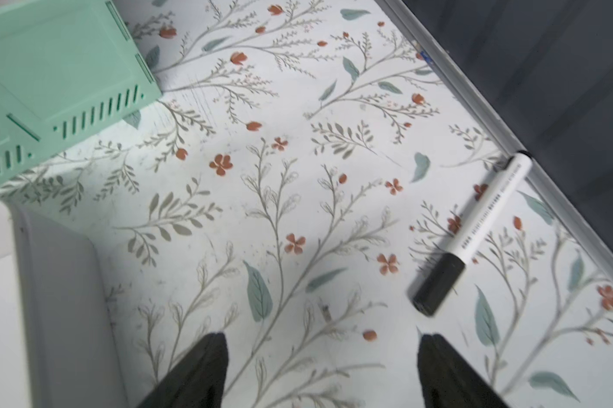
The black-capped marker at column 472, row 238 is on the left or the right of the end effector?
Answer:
right
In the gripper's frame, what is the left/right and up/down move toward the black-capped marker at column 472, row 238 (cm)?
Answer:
right 10 cm; down 3 cm
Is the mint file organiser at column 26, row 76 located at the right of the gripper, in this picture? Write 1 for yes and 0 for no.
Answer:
0
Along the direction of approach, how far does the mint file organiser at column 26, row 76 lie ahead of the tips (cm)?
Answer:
12 cm
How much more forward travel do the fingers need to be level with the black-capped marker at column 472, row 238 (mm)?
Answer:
95 mm
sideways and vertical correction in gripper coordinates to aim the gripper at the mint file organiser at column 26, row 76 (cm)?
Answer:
left 18 cm; up 6 cm
